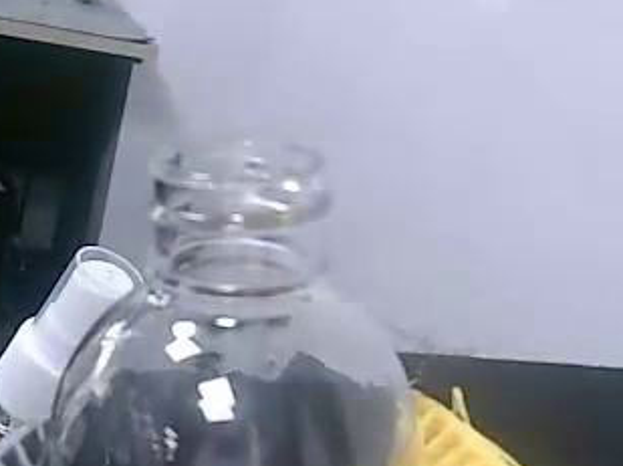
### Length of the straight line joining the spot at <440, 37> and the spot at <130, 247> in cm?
85

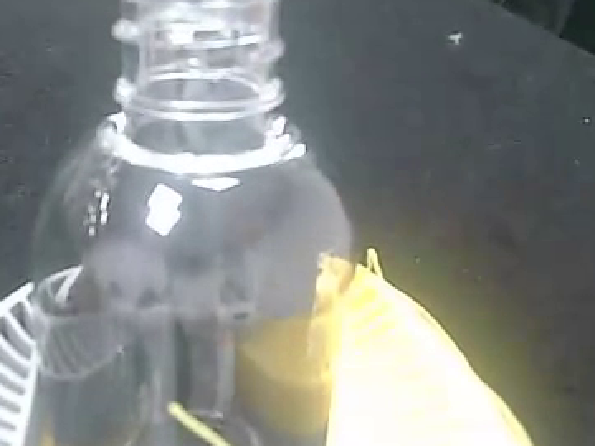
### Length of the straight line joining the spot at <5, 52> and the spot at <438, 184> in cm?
19

